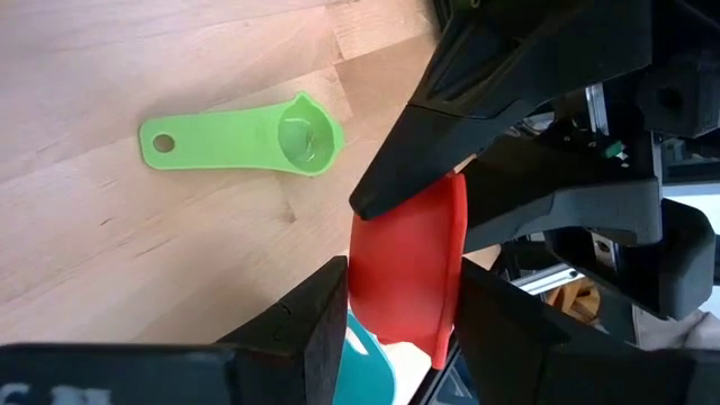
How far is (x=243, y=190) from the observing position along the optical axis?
0.243 meters

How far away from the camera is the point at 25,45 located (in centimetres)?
16.5

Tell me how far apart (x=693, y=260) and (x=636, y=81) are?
2.71 inches

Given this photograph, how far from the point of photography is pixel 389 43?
1.205 ft

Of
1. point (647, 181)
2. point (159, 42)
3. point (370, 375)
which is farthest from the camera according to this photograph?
point (370, 375)

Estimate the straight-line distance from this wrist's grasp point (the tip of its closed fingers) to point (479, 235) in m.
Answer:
0.029

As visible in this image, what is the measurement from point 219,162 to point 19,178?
0.089 meters

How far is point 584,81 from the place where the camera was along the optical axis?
0.089 m

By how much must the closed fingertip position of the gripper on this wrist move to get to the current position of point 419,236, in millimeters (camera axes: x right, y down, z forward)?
(5, -11, -10)

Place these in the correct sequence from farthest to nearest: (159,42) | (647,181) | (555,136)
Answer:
(159,42)
(555,136)
(647,181)

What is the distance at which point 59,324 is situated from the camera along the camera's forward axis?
0.169 metres

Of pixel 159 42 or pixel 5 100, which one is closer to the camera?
pixel 5 100

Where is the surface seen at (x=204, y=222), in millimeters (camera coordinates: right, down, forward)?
(-97, 10, 222)

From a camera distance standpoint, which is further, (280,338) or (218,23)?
(218,23)

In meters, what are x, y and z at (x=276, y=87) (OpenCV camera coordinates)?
(-0.063, -0.087, 0.265)

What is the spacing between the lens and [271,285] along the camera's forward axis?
25.5 centimetres

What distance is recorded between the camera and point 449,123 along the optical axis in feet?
0.319

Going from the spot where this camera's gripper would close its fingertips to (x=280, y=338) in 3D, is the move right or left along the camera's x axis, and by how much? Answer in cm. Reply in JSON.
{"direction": "left", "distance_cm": 2.4}

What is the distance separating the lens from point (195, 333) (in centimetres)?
21.5

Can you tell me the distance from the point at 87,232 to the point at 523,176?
202 millimetres

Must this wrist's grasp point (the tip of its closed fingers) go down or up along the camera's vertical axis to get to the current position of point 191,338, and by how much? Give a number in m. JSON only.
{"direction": "down", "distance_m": 0.059}

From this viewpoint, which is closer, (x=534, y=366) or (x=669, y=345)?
(x=534, y=366)

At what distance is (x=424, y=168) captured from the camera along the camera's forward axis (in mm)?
97

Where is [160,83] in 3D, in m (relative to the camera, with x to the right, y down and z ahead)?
(-0.116, -0.070, 0.206)

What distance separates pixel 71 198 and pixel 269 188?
11.2 cm

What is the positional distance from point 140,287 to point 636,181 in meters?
0.227

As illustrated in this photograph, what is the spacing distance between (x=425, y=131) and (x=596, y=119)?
0.226ft
